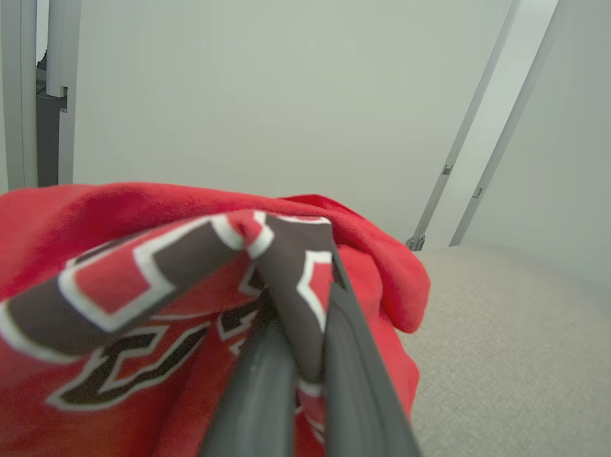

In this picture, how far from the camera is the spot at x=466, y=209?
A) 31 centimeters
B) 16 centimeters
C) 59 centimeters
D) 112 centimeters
D)
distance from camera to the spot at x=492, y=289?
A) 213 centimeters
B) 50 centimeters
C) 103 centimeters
B)
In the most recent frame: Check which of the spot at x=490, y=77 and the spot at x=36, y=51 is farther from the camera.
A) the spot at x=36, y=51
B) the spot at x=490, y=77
B)
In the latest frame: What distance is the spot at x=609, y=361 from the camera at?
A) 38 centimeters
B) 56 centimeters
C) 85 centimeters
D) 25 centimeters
A)
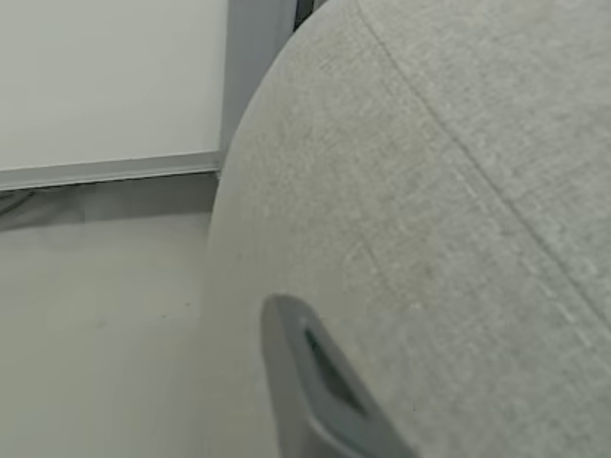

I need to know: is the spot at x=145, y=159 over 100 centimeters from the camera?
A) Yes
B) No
B)
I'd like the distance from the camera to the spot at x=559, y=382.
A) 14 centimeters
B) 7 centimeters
A)
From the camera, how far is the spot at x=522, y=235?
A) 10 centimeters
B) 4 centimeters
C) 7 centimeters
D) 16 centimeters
D)
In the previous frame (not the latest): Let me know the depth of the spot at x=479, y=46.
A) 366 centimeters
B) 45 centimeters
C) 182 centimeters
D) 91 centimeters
D)
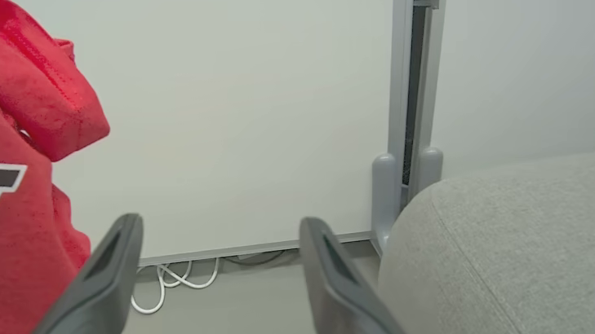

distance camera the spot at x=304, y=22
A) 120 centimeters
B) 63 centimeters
B)
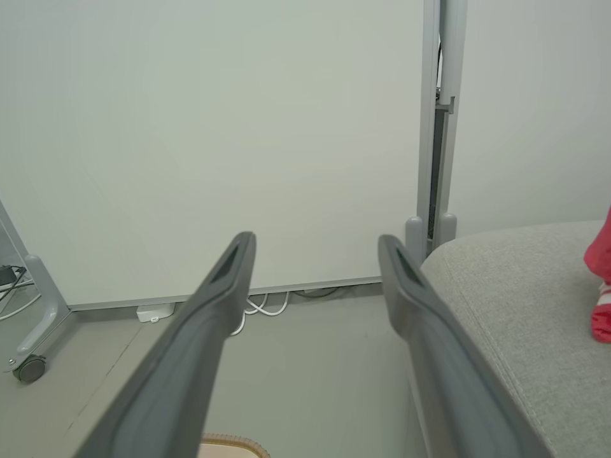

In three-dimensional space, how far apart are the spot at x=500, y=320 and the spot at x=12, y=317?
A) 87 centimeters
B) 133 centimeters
B)
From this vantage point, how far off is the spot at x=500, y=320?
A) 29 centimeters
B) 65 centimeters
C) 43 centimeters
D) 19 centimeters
A)
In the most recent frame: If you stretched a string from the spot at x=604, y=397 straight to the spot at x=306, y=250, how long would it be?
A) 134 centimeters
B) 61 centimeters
B)
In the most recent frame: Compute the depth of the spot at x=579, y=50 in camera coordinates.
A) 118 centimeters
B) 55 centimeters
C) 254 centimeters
B)
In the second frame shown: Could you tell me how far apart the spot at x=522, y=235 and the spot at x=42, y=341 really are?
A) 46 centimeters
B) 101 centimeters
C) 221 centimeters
A)
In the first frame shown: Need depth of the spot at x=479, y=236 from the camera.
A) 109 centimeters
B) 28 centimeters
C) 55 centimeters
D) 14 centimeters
A)
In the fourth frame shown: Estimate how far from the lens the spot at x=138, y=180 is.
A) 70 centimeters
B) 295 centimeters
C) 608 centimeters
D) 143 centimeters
A)
